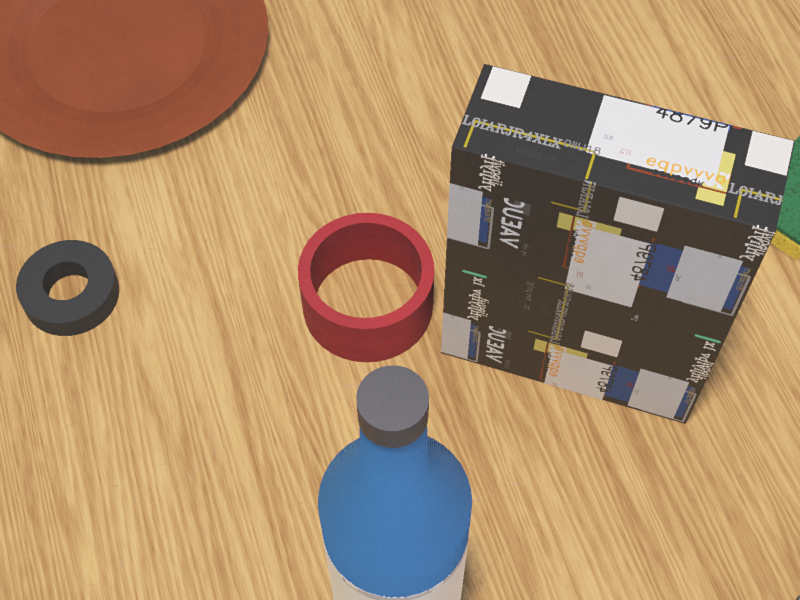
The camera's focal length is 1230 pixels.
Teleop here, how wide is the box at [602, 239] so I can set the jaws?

172 millimetres

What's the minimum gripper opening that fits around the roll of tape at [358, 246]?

90 millimetres

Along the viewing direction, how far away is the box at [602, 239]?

678 millimetres

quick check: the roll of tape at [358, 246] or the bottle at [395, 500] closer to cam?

the bottle

